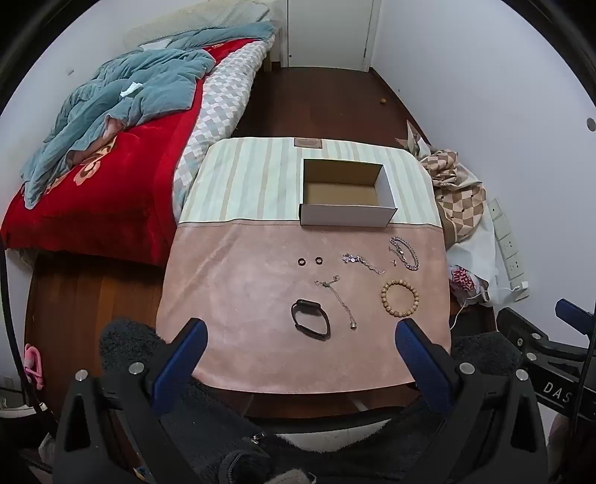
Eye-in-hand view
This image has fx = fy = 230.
Which has more distance from the camera: the spot at column 289, row 277 or the spot at column 374, row 75?

the spot at column 374, row 75

I'm checking: the spot at column 128, row 275 further than 40 cm from the camera? Answer yes or no.

yes

Work out which of the spot at column 298, row 101 and the spot at column 490, row 299 is closer to the camera.

the spot at column 490, row 299

Tell me whether the spot at column 281, row 60 is closer to the camera than the spot at column 462, row 353. Answer yes or no.

no

